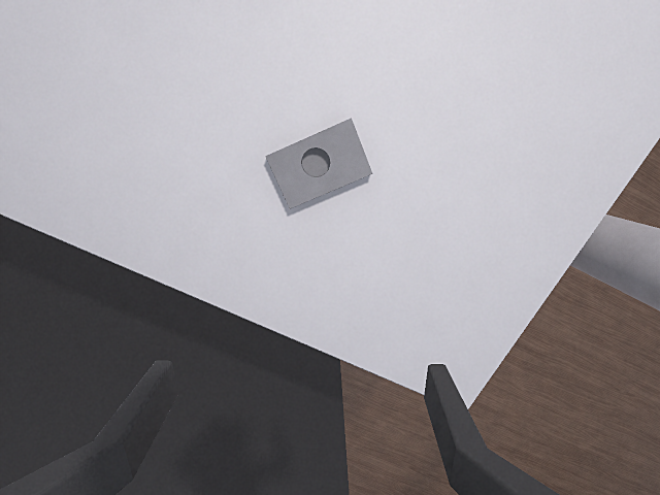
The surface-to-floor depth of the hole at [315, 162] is 1.1 cm.
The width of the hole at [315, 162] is 2.8 cm.
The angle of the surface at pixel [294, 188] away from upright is 90°.
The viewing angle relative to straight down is 16°.
